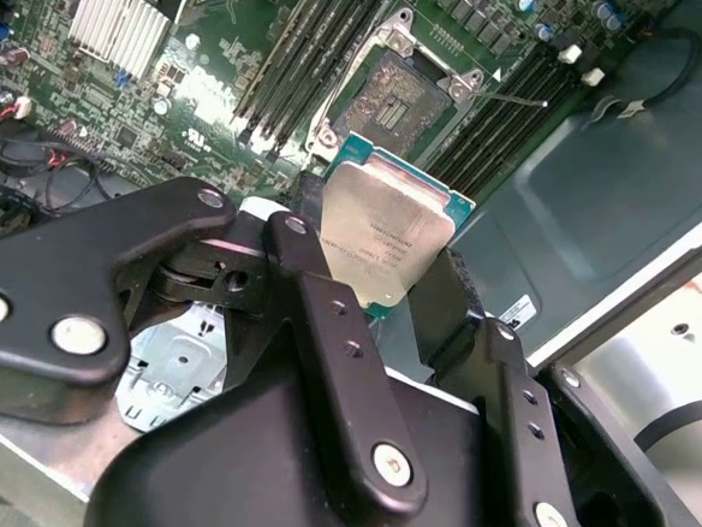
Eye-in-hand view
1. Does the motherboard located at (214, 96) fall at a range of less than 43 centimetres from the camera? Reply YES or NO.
YES
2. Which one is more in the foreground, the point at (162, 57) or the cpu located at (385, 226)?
the cpu located at (385, 226)
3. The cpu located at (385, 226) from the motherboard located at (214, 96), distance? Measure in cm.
20.0 centimetres
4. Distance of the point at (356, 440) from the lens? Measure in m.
0.061 metres
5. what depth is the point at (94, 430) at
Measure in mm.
61 millimetres
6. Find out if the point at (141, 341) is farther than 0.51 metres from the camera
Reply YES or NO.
NO
